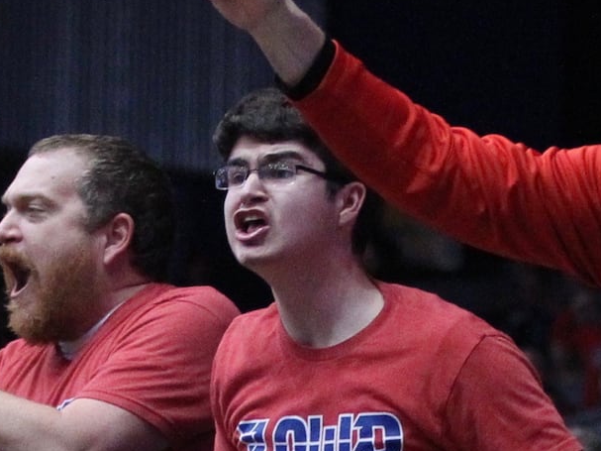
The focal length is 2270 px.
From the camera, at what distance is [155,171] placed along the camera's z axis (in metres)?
4.23

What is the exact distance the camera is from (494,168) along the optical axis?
356cm

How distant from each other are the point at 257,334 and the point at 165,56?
1046 cm

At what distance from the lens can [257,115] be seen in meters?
3.89

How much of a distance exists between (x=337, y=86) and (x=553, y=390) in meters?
8.34

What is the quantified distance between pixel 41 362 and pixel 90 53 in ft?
33.1

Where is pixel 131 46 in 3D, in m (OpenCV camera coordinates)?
(-1.06, -1.13, 14.23)

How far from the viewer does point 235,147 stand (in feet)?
12.8

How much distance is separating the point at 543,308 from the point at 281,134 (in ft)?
30.1

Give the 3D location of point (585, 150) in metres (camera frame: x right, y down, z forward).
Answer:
(0.46, -0.12, 3.76)

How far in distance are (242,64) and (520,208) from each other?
10670 millimetres

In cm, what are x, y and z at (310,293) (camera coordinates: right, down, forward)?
(2, 11, 380)

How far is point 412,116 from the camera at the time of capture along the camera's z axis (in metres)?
3.48

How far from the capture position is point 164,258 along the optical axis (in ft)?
14.0

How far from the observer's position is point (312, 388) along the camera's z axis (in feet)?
12.2

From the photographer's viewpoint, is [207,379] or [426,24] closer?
[207,379]

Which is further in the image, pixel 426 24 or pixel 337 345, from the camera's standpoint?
pixel 426 24

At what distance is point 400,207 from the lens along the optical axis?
11.9 ft

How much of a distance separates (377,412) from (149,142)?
10.6m

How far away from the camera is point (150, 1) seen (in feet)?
46.7

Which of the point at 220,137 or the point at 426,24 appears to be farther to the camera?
the point at 426,24
